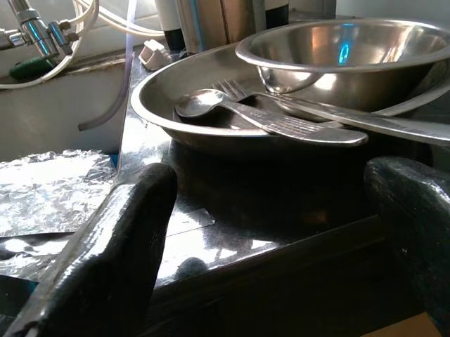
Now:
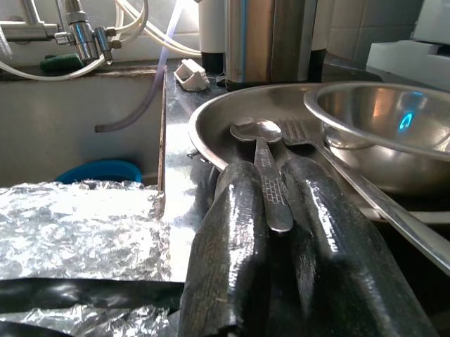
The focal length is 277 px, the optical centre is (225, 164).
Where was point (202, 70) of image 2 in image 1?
[162, 47]
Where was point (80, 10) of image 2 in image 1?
[29, 8]
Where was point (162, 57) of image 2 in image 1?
[127, 44]
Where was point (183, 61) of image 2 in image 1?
[146, 43]
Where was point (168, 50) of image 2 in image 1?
[133, 36]
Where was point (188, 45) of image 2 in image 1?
[152, 27]
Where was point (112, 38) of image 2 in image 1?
[67, 32]
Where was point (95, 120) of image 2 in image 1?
[79, 119]
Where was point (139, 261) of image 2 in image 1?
[82, 215]
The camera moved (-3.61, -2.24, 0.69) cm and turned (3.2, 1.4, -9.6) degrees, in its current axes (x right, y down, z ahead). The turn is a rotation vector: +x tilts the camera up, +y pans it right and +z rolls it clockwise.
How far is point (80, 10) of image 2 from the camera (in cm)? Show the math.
In image 1: (29, 8)
Lens distortion: small
Without the rotation = (29, 8) rotated by (-3.2, -1.4, 9.6) degrees = (53, -5)
Disparity in x = 53 − 80 = -27 px
Pixels from centre = 53 − 225 = -172 px
Depth = (focal length × move right − pixels from centre × move ahead) / disparity = (277 × (-3.61) − (-172) × 0.69) / (-27) = (-999.97 − (-118.68)) / (-27) = -881.29 / (-27) = 32.6 cm
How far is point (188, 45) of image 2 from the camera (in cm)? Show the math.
In image 1: (152, 27)
Lens distortion: small
Without the rotation = (152, 27) rotated by (-3.2, -1.4, 9.6) degrees = (169, 35)
Disparity in x = 169 − 188 = -19 px
Pixels from centre = 169 − 225 = -56 px
Depth = (focal length × move right − pixels from centre × move ahead) / disparity = (277 × (-3.61) − (-56) × 0.69) / (-19) = (-999.97 − (-38.64)) / (-19) = -961.33 / (-19) = 50.6 cm
